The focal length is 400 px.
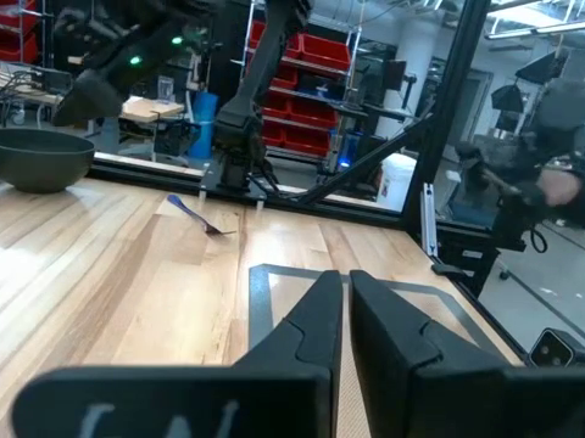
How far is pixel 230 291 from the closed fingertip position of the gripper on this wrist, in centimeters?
37.0

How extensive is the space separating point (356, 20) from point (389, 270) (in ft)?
14.312

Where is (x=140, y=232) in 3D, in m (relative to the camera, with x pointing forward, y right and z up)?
(0.555, -0.209, -0.019)

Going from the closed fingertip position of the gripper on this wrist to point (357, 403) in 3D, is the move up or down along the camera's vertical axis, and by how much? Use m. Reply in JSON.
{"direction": "down", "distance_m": 0.134}

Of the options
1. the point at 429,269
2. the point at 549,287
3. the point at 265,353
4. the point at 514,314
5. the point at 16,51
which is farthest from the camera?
the point at 16,51

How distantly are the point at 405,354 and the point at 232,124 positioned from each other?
67.0cm

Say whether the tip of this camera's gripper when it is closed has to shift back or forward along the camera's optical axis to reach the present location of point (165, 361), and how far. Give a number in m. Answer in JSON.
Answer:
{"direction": "forward", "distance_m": 0.226}

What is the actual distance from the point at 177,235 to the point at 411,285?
0.349 m

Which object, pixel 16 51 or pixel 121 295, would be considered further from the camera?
pixel 16 51

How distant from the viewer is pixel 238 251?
0.565m

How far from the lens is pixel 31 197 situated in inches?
23.13

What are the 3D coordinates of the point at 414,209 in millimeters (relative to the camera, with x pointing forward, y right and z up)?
(798, 252, 19)

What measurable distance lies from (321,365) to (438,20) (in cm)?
501.1

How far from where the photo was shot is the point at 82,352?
327mm

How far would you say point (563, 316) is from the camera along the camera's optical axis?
265.1cm

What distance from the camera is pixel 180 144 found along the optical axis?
2.691 metres

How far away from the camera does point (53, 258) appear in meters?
0.450

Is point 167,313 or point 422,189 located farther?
point 422,189

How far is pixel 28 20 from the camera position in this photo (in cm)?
366.6

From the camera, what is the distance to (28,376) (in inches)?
11.55

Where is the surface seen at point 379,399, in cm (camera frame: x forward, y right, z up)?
(7.6, 1.7, -3.6)

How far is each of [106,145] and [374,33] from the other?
326.9 cm

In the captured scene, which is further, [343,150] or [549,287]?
[343,150]

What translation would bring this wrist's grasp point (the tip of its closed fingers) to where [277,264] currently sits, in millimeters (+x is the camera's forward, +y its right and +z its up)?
(443, -36, -44)

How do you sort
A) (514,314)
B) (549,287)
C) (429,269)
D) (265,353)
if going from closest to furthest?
(265,353) < (429,269) < (514,314) < (549,287)

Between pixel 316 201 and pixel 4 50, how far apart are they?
13.930ft

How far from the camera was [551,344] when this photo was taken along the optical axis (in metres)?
0.405
